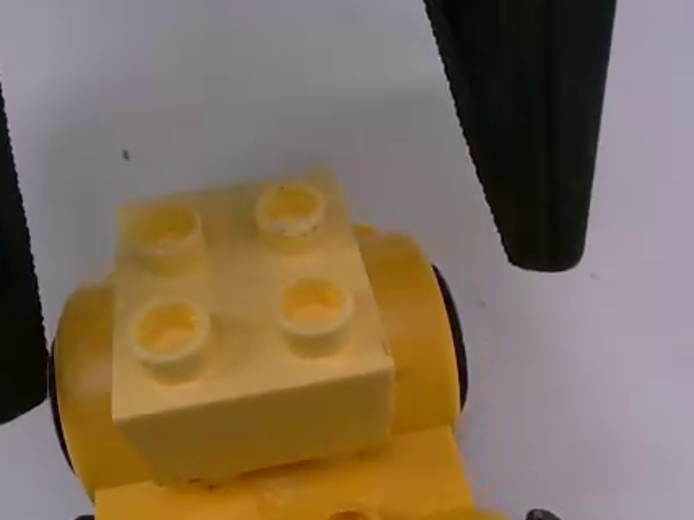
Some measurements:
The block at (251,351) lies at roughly 7.6 centimeters from the camera.
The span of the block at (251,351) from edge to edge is 3.2 centimeters.
